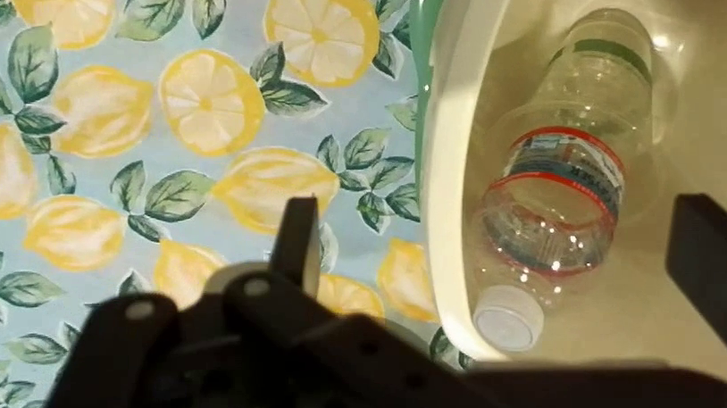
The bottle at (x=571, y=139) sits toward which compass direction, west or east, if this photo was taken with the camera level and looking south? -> West
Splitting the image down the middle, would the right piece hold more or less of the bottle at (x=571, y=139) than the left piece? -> More
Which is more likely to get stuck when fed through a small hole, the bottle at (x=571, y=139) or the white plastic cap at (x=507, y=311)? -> The bottle
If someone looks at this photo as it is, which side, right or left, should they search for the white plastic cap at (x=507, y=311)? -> Right
